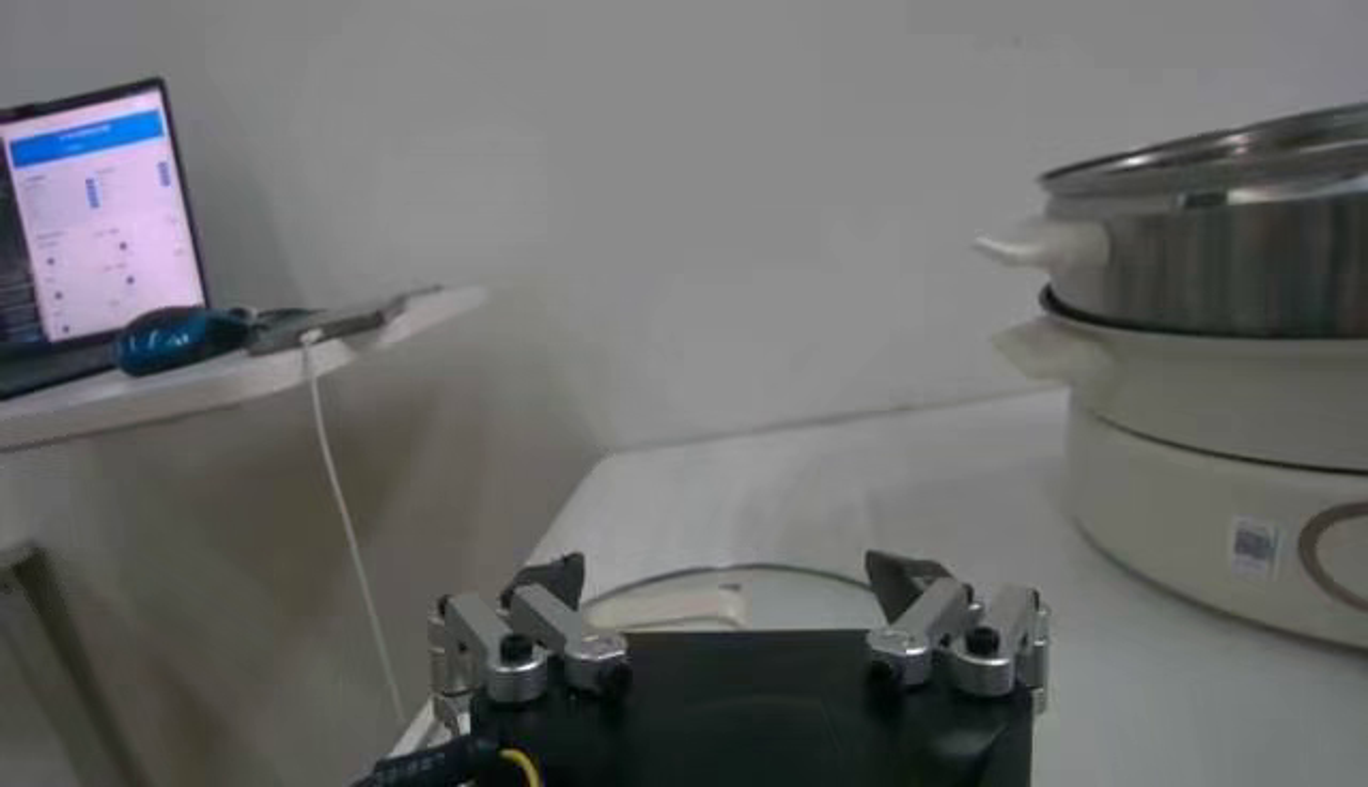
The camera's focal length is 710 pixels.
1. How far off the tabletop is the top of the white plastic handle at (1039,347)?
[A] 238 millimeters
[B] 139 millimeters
[B] 139 millimeters
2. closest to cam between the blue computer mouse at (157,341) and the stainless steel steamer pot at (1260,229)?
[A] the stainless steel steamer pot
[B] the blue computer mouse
[A] the stainless steel steamer pot
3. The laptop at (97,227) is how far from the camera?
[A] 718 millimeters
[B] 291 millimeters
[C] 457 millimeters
[A] 718 millimeters
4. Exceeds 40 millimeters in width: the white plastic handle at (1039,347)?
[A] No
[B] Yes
[A] No
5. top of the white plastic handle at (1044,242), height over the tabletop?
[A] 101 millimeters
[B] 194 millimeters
[B] 194 millimeters
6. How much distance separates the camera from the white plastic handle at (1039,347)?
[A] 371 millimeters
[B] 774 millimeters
[A] 371 millimeters
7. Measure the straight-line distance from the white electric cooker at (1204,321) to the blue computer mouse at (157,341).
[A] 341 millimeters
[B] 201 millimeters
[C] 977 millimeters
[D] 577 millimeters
[D] 577 millimeters
